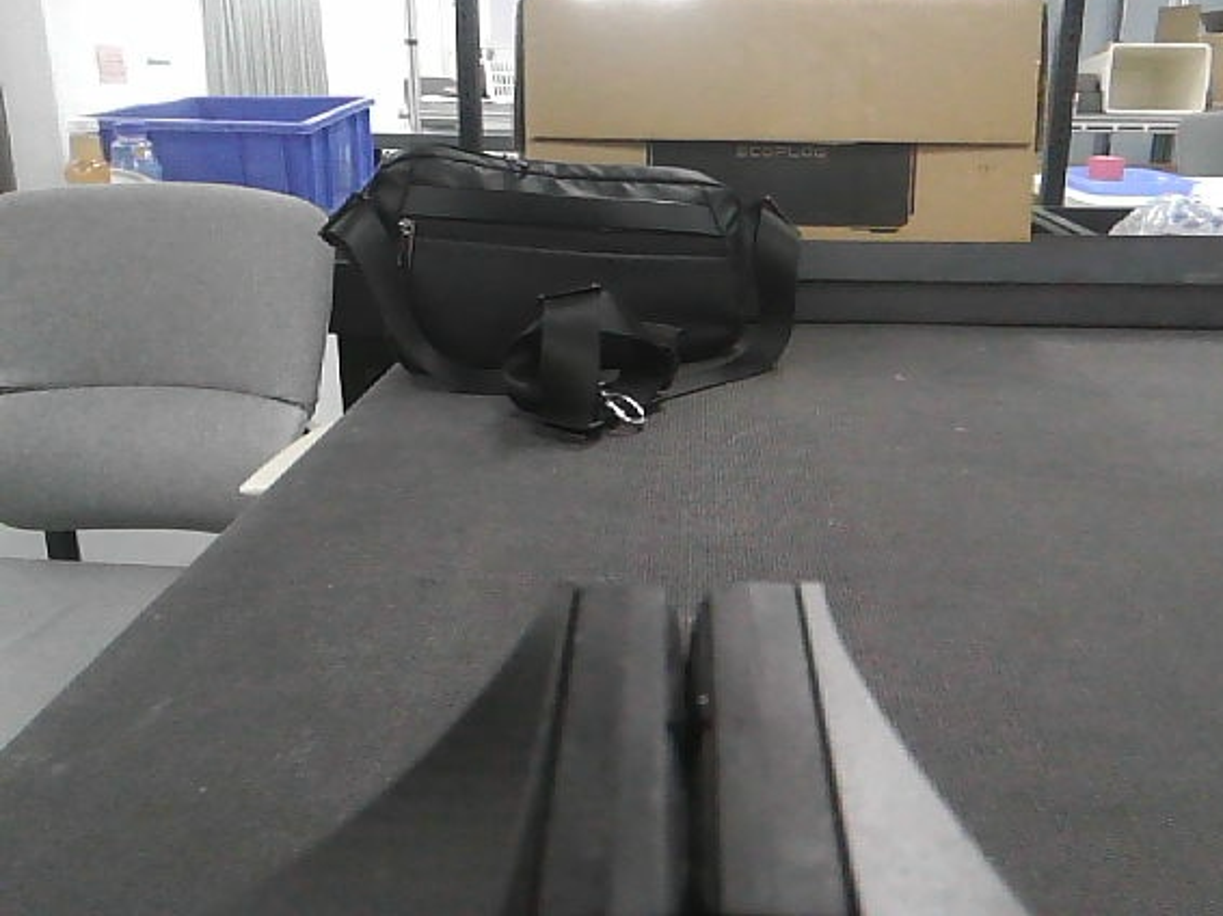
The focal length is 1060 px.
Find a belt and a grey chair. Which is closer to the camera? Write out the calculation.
Belt: at (571, 359), depth ≈ 67.0 cm
Grey chair: at (152, 342), depth ≈ 121.7 cm
Comparison: 67.0 < 121.7
Closer to the camera: belt
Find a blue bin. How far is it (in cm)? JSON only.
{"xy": [208, 143], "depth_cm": 148.5}
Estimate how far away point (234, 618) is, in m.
0.468
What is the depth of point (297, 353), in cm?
118.9
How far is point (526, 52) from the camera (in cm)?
94.5
